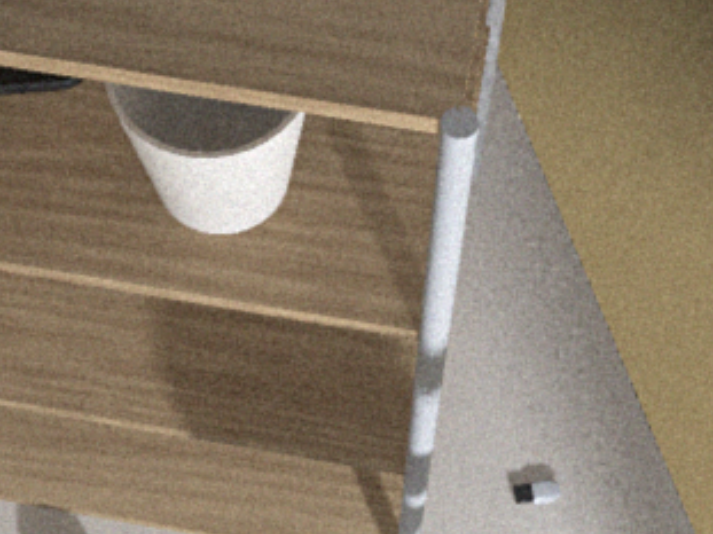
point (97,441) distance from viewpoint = 1.27 m
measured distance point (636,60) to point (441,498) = 1.06 m
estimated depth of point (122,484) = 1.26 m
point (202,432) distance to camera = 1.06 m
